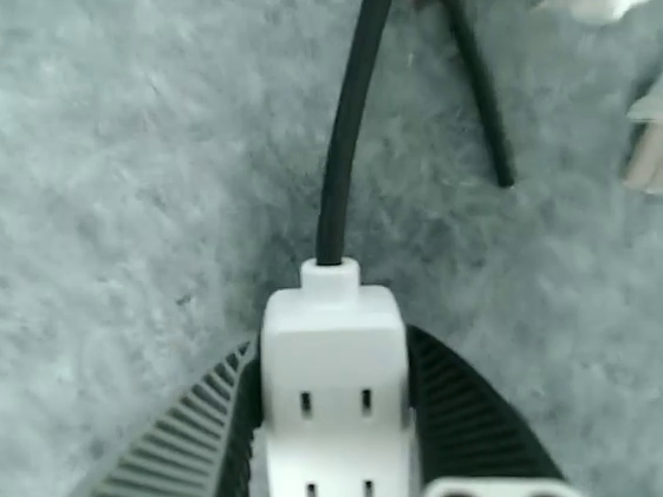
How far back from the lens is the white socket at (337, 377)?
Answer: Approximately 0.097 m.
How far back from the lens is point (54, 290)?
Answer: Approximately 0.117 m.
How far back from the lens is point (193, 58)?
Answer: Approximately 0.107 m.
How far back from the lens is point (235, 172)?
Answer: Approximately 0.113 m.
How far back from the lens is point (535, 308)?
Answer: Approximately 0.124 m.
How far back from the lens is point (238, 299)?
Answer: Approximately 0.120 m.
